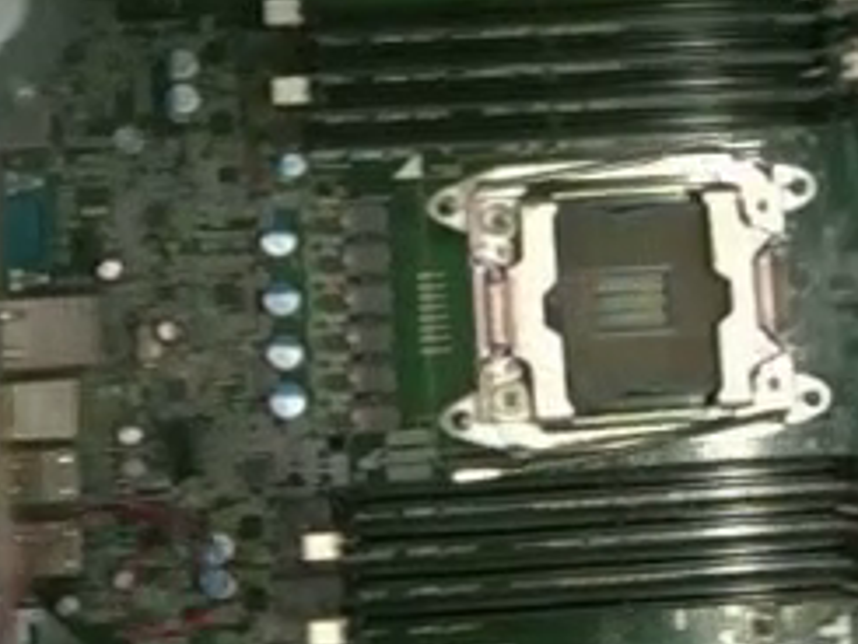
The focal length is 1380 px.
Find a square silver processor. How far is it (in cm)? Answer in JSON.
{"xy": [625, 274], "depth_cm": 36.1}
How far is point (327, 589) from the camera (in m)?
0.344
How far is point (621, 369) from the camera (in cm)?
36.0
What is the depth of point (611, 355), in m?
0.360
